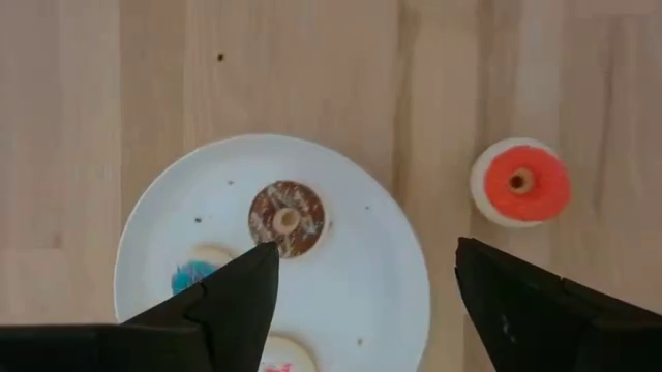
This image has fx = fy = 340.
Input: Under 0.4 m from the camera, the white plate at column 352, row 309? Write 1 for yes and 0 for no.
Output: 1
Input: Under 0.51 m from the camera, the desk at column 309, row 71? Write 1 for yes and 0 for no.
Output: 1
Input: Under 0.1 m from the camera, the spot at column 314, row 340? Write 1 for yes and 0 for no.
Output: 0
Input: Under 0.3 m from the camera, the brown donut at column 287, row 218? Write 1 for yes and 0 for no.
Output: 1
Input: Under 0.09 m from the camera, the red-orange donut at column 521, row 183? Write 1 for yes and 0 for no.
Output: 0
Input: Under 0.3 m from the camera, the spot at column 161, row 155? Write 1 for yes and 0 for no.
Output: 1
